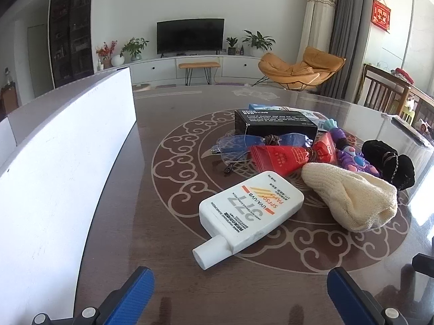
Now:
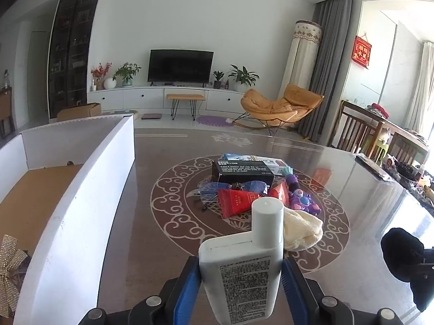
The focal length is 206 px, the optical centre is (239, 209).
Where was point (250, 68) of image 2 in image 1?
[264, 33]
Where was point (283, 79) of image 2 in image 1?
[300, 43]
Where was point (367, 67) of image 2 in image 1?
[387, 30]
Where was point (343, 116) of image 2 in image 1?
[367, 80]
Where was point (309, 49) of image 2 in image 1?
[326, 12]
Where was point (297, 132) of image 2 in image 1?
[319, 96]
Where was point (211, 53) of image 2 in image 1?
[222, 20]
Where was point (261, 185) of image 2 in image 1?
[302, 139]
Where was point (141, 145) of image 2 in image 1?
[144, 106]
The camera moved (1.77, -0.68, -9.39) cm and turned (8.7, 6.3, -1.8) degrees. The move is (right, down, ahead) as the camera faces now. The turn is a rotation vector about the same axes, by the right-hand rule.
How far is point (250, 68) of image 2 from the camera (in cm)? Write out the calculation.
In image 1: (264, 33)
Lens distortion: too large to triangulate
Depth: about 244.4 cm
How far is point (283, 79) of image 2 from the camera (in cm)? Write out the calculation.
In image 1: (300, 43)
Lens distortion: too large to triangulate
Depth: about 250.8 cm
